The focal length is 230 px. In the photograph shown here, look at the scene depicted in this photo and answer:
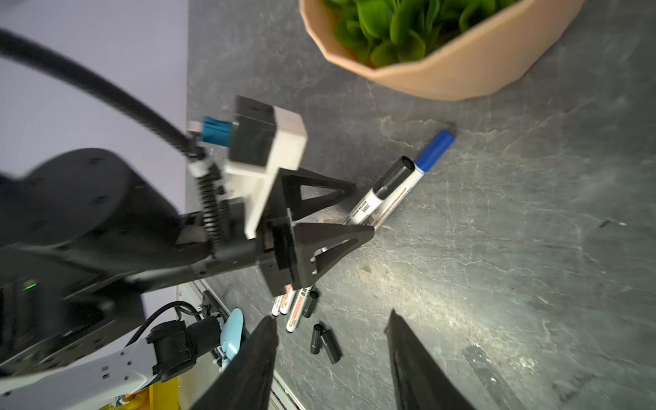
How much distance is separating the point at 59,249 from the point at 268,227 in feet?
0.37

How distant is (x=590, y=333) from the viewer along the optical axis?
0.488ft

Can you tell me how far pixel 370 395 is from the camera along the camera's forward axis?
0.27 m

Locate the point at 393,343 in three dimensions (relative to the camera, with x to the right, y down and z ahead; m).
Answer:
(0.023, 0.052, 0.087)

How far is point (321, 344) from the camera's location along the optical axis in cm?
30.8

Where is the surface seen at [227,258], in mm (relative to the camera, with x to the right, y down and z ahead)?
(-92, 50, 201)

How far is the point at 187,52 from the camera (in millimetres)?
552

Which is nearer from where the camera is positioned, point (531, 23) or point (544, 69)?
point (531, 23)

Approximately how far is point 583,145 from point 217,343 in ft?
1.97

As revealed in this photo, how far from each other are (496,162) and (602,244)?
0.07 m

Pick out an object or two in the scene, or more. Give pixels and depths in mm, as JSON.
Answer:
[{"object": "capped pens", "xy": [387, 188], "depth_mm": 211}]

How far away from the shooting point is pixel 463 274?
7.64 inches

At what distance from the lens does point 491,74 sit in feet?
0.40

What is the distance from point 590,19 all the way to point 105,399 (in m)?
0.63

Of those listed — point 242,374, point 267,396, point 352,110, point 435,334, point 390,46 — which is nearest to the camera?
point 242,374

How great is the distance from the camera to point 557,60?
14.9cm

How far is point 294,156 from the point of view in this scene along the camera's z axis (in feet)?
0.48
